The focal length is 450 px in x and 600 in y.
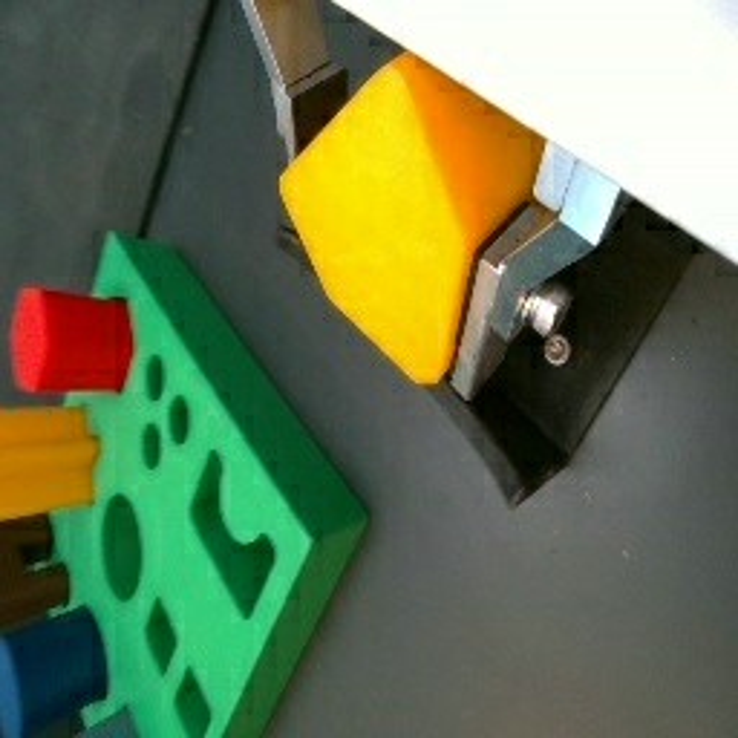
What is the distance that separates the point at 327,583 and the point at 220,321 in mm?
151

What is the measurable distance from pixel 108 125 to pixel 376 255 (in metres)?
0.307

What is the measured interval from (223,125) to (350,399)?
18.3 centimetres

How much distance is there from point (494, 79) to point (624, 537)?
0.514 ft

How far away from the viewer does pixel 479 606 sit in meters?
0.210

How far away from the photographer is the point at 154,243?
336 millimetres

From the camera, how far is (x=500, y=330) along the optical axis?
11.7 centimetres

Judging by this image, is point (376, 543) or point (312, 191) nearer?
point (312, 191)

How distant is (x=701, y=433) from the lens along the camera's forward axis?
16.4 centimetres

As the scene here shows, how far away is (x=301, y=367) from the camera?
10.85 inches

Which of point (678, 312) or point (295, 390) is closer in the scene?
point (678, 312)

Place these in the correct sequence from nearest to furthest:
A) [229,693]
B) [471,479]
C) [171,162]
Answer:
1. [471,479]
2. [229,693]
3. [171,162]

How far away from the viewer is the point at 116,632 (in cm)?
29.8

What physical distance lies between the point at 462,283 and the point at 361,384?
0.453 feet

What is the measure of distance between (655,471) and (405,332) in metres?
0.112

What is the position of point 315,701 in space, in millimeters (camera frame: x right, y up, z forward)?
(-26, -147, 266)

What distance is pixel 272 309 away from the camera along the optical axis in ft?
0.952

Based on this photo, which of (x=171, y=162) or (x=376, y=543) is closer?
(x=376, y=543)

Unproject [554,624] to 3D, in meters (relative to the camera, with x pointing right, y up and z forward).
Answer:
(0.083, -0.081, 0.192)

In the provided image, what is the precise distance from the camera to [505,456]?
139 millimetres

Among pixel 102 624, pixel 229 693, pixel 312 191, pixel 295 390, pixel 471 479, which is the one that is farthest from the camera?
pixel 102 624

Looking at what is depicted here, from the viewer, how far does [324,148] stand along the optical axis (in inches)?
4.99

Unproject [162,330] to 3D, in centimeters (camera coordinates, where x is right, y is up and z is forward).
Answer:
(-12.0, 1.9, 27.3)
